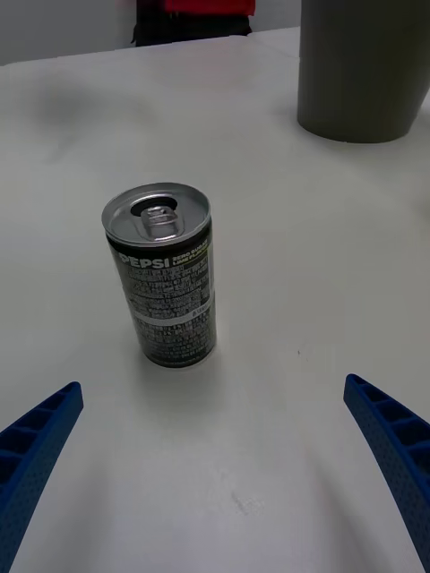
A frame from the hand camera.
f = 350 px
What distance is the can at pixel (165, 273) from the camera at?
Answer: 0.163 metres
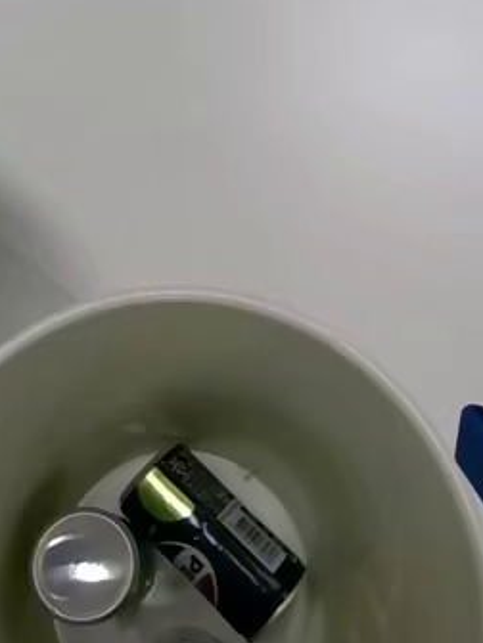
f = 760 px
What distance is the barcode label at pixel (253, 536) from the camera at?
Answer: 0.441 metres
